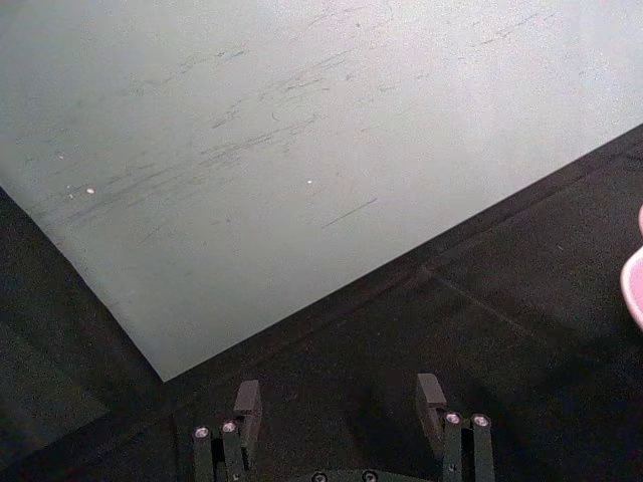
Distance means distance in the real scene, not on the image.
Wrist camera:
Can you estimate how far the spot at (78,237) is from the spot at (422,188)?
~62.8 cm
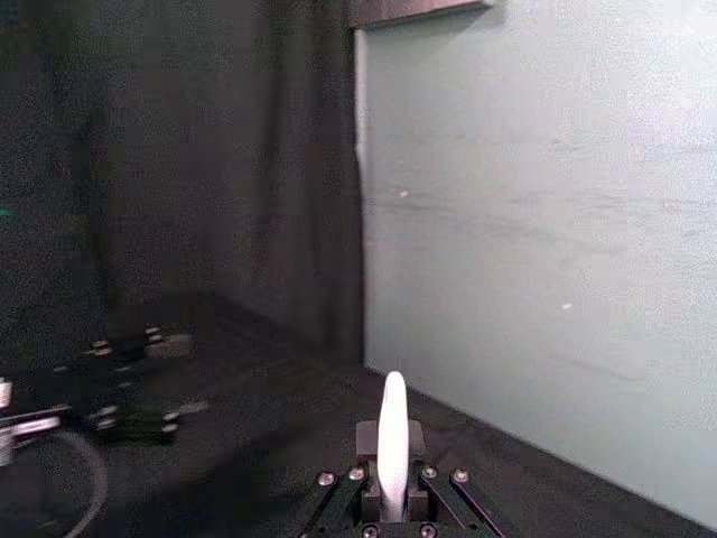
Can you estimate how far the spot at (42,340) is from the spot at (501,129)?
~79.2 cm
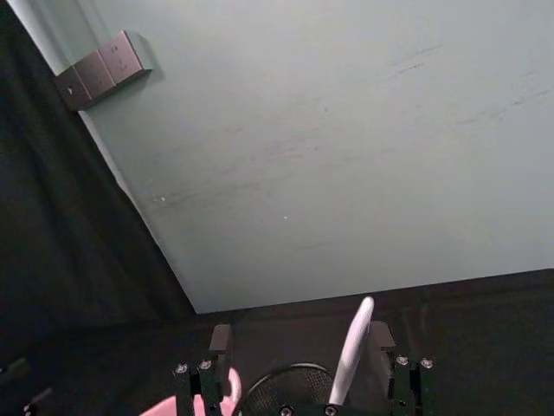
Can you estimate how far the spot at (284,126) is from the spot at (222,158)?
~17.8 cm
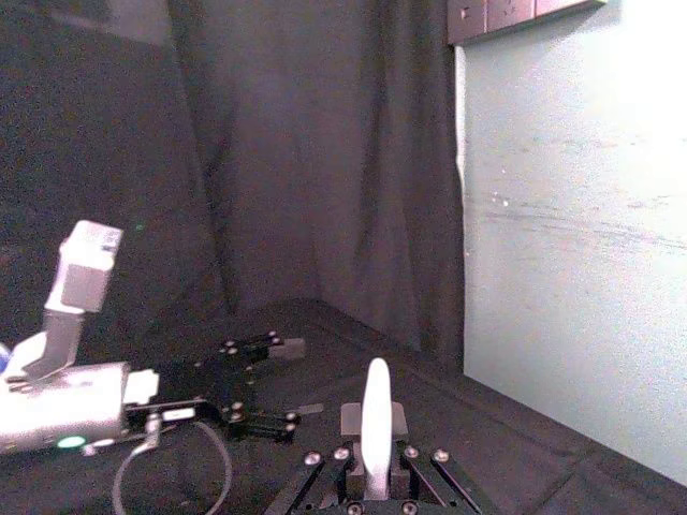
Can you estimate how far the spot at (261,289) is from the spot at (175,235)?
~20.2 cm
